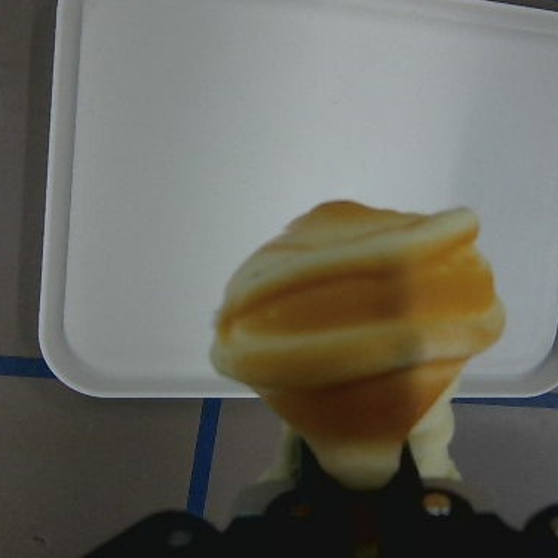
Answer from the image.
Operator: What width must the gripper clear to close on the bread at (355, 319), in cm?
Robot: 5cm
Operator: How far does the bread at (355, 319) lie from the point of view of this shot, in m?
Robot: 0.12m
